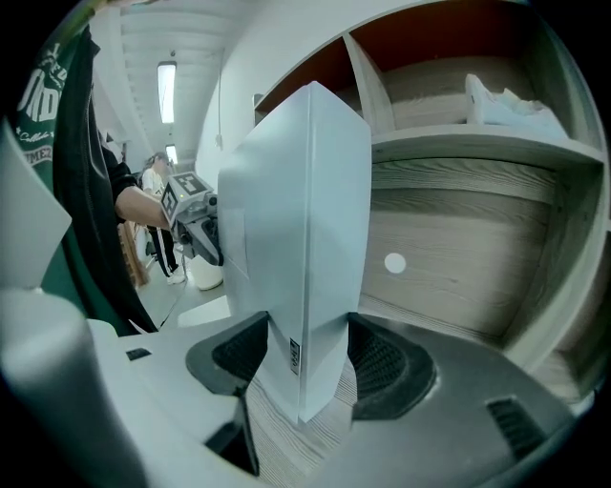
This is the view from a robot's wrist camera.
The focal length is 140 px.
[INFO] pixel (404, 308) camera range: 11.9 inches.
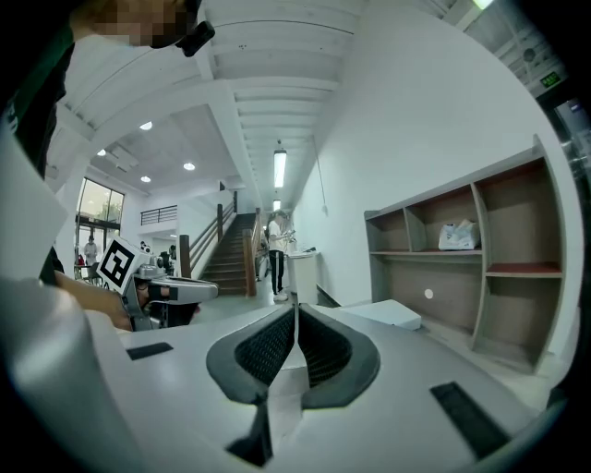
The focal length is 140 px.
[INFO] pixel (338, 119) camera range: 48.0 inches.
